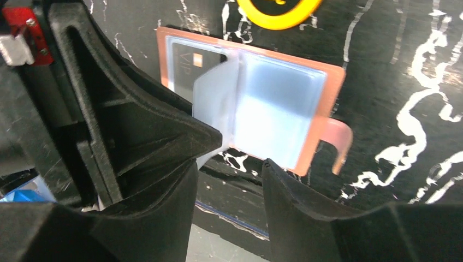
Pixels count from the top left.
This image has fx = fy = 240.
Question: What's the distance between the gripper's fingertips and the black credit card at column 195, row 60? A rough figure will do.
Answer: 11 cm

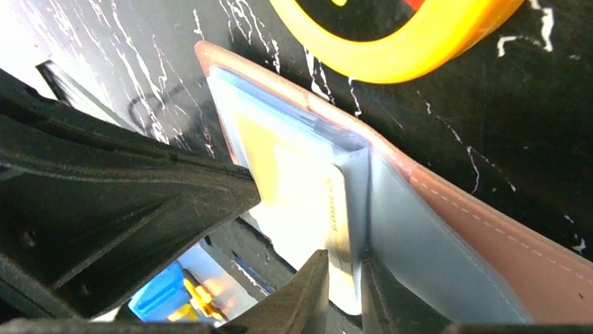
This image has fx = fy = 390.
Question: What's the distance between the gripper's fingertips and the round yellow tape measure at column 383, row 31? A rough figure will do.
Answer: 10 cm

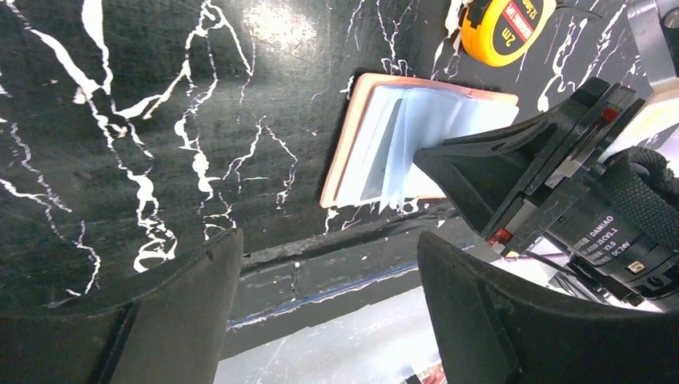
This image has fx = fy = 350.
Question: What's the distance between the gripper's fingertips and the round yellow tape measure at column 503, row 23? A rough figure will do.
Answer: 18 cm

